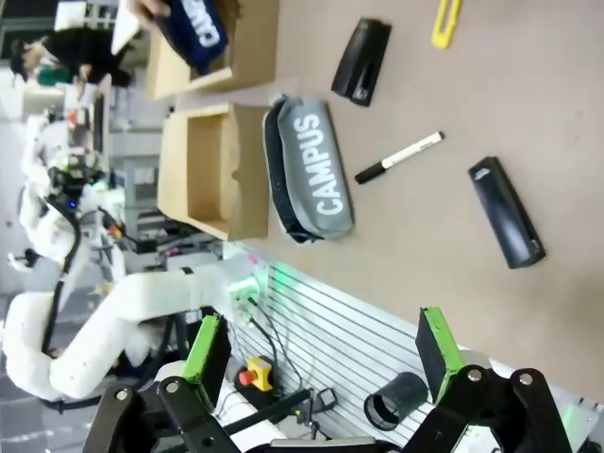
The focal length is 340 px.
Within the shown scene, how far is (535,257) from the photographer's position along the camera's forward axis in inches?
11.38

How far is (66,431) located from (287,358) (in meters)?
3.16

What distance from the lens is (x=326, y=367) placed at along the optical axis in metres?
0.77

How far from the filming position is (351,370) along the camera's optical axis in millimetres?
707

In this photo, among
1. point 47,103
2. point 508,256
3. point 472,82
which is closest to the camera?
point 508,256

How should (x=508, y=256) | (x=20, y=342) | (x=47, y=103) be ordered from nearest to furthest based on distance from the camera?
(x=508, y=256) → (x=20, y=342) → (x=47, y=103)

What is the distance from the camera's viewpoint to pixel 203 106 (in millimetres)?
787

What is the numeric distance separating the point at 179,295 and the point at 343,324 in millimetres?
402

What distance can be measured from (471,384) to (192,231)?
263.9 centimetres

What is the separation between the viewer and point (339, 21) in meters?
0.45

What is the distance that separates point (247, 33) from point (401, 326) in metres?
0.59

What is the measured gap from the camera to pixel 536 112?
0.28 m

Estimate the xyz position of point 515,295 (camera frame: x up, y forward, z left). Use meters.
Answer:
(-0.070, 0.322, -0.228)

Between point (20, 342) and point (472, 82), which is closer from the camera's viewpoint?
point (472, 82)

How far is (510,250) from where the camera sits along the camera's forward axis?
11.05 inches

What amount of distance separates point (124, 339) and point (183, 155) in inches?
18.13

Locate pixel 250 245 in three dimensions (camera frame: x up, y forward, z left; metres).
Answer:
(-0.028, 0.696, 0.115)

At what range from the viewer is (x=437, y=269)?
1.294 ft

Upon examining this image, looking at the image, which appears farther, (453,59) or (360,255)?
(360,255)

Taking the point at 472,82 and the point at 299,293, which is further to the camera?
the point at 299,293

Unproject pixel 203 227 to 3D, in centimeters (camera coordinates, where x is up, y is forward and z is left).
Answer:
(0.8, 66.1, 20.6)

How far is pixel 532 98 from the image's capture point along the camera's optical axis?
28.0cm

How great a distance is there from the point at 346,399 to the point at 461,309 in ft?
1.55
